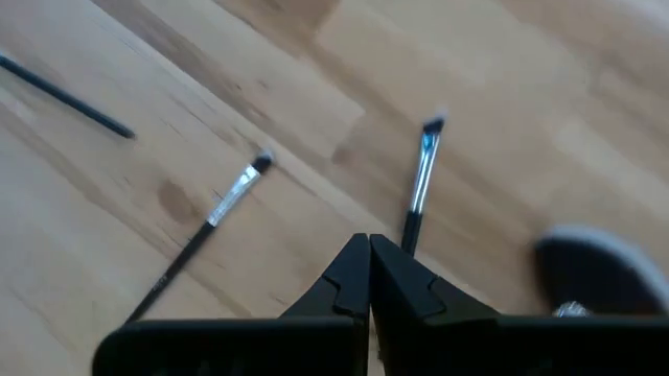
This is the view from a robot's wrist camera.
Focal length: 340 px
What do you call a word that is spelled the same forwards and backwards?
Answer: A palindrome
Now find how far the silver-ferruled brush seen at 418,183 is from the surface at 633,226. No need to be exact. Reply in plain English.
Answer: Looks like 11 cm.
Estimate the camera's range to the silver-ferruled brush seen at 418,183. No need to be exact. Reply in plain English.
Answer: 18 cm from the camera.
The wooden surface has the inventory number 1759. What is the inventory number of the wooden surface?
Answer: 1759
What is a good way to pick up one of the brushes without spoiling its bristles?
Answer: Grip it gently by the handle.
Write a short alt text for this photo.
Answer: A dark gripper hovers over slim black-handled brushes lying on a wooden surface.
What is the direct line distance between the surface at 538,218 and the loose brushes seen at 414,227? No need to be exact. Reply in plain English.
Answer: Looks like 6 cm.
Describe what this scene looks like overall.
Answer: Slim brushes with black handles and shiny silver collars lie on a pale wooden surface with visible grain and knots. A thin dark stick is at the left, and a blurry dark object with a pale edge is at the right. The black jaws of a gripper reach in from the bottom.
